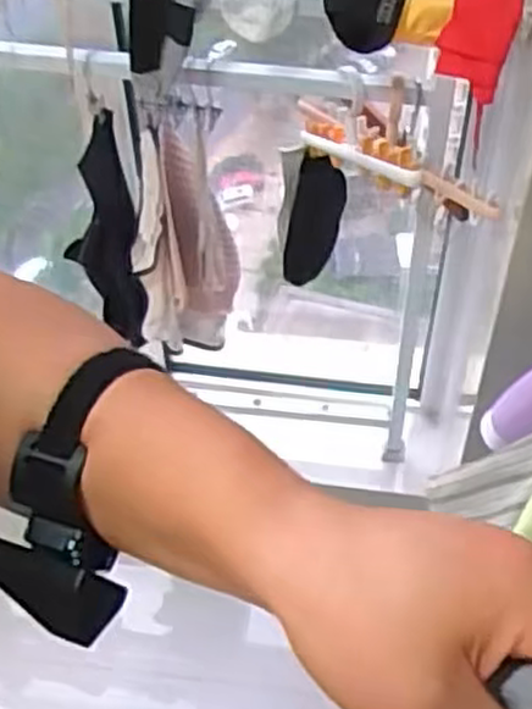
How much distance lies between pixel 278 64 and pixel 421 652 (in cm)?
84.1

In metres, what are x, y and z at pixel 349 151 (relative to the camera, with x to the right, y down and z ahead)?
(0.103, -0.250, 1.039)

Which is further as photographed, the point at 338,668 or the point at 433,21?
the point at 433,21

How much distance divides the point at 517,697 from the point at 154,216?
939mm

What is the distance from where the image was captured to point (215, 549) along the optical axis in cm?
36.1

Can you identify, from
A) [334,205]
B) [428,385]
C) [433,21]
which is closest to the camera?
[433,21]

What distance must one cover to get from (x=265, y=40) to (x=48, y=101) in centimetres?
33.9

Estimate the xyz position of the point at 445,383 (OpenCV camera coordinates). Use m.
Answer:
(0.339, 0.052, 1.637)

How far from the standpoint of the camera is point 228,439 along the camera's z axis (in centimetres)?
37.3

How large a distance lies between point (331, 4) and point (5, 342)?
653 millimetres

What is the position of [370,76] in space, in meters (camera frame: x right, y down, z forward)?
(0.124, -0.332, 0.991)

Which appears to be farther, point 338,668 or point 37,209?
point 37,209

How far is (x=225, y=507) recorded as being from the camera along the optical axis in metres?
0.35

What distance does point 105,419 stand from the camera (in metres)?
0.40

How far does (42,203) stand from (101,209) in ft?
0.30

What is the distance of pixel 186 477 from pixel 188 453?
0.035 ft

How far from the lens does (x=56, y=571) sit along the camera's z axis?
1.350ft

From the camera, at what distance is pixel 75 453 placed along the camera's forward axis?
40.0cm

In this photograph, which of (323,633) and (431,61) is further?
(431,61)

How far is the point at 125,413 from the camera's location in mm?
393

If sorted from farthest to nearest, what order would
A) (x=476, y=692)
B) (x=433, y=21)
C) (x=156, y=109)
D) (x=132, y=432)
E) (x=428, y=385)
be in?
1. (x=428, y=385)
2. (x=156, y=109)
3. (x=433, y=21)
4. (x=132, y=432)
5. (x=476, y=692)

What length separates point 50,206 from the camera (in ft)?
4.13

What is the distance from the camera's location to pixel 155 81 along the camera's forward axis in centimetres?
98.7
